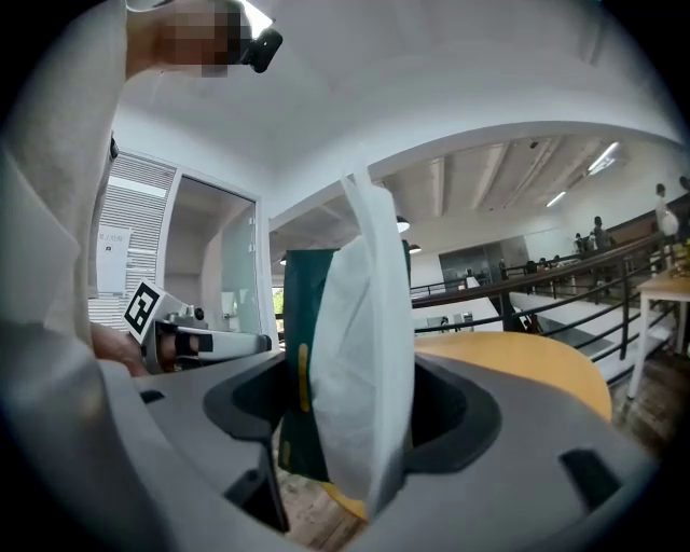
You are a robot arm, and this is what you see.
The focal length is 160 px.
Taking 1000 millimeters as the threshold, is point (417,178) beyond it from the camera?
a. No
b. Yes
b
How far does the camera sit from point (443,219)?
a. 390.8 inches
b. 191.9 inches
b
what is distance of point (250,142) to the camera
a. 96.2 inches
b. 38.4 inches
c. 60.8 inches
c
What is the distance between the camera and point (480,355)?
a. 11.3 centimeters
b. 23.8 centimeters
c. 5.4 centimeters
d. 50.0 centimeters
d
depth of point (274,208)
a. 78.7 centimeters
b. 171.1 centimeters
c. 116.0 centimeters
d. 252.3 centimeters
b
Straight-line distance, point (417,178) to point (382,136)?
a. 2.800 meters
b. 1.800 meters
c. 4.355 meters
a
